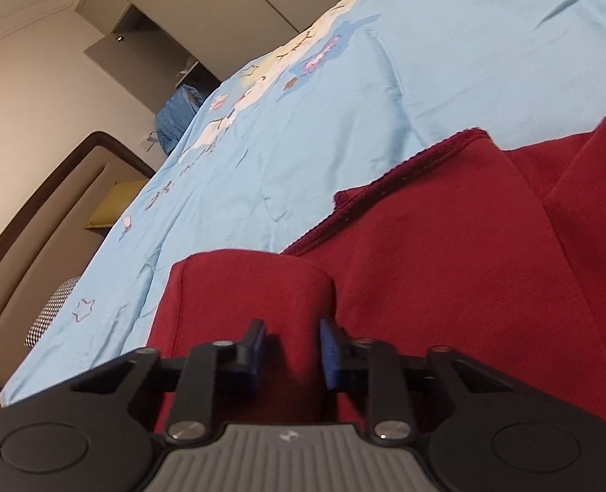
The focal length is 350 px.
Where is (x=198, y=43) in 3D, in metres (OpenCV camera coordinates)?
(-0.885, -1.743, 2.552)

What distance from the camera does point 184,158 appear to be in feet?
3.948

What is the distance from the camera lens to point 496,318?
0.116 metres

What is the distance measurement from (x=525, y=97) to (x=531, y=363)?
16.8 centimetres

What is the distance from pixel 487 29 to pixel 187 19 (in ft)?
9.753

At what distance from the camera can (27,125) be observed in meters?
1.813

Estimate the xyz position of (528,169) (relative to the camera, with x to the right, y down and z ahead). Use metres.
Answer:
(0.107, -0.036, 0.139)

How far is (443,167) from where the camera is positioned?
0.572ft

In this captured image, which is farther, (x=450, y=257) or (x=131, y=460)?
(x=450, y=257)

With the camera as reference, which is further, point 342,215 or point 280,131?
point 280,131

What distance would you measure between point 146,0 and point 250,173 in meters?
3.004

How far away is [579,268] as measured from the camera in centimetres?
10.0

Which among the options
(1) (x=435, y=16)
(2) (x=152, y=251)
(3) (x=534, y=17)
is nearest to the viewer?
(3) (x=534, y=17)

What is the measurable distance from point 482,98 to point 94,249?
2014 millimetres

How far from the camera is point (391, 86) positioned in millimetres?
316

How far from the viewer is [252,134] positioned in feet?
1.993

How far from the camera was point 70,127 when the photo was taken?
2.100m

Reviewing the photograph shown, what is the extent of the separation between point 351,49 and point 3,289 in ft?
6.092

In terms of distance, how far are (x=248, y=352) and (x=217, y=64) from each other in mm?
3135

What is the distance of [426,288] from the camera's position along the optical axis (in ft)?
0.481

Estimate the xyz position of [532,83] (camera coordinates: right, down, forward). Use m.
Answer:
(0.151, -0.105, 0.175)

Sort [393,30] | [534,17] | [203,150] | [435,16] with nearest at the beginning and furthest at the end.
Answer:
[534,17], [435,16], [393,30], [203,150]

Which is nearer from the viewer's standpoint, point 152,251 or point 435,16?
point 435,16
